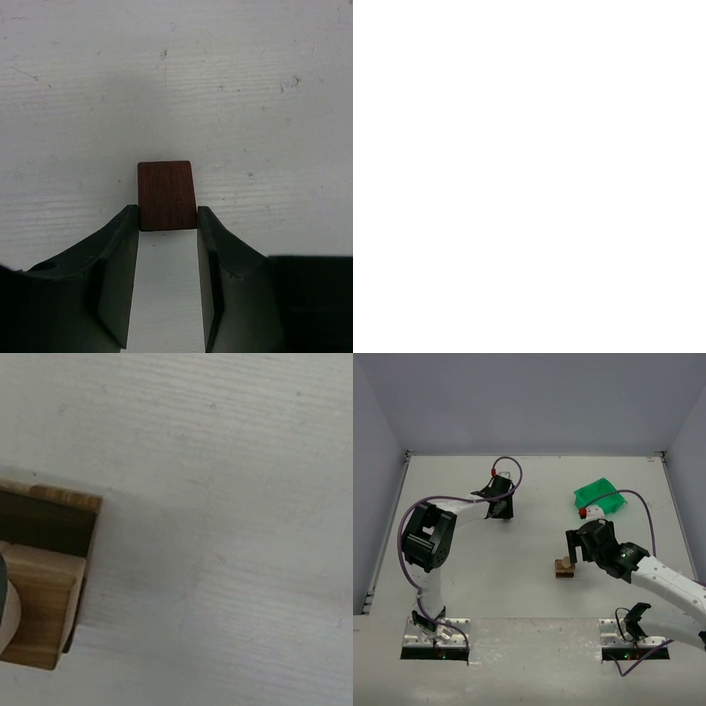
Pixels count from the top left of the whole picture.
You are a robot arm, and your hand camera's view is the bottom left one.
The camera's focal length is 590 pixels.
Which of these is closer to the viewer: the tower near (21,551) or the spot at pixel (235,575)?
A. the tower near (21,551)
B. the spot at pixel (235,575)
A

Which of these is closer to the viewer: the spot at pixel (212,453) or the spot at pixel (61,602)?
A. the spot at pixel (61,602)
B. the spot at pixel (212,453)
A

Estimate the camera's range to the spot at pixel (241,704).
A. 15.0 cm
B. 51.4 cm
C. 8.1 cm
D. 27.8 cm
D

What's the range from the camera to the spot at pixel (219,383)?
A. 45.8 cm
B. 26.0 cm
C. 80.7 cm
B

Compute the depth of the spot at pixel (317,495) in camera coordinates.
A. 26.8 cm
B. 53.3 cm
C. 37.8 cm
A

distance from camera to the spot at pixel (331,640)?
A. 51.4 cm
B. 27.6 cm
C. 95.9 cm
B

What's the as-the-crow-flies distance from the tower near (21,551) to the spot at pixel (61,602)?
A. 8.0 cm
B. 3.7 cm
B

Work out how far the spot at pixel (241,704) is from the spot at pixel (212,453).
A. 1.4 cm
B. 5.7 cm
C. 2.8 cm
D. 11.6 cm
D

